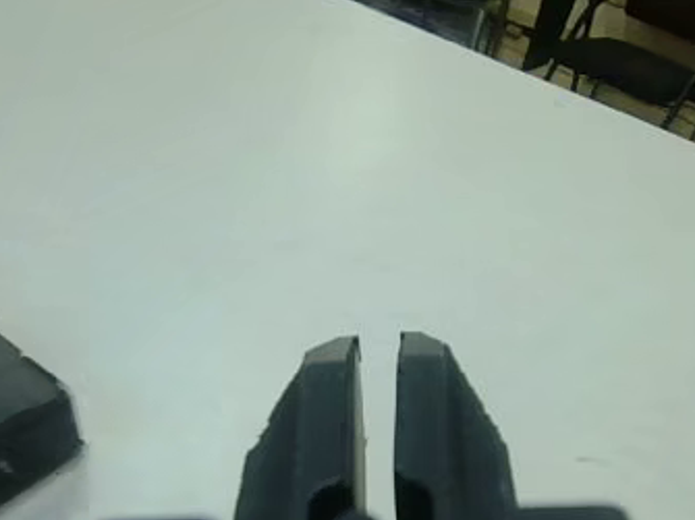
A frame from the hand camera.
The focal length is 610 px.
Estimate depth: the surface at (243, 197). Tell me briefly.
Answer:
The surface at (243, 197) sits 0.321 m from the camera.
Need depth of the surface at (656, 460) from the camera. Tell me briefly.
Answer:
Along the camera's viewing axis, the surface at (656, 460) is 0.210 m out.
what depth is the surface at (206, 344) at
Tell me briefly.
Answer:
Along the camera's viewing axis, the surface at (206, 344) is 0.224 m out.
In the actual world, the surface at (243, 197) is how far from the surface at (662, 7)? Tell me briefly.
Answer:
The distance from the surface at (243, 197) to the surface at (662, 7) is 3.007 m.
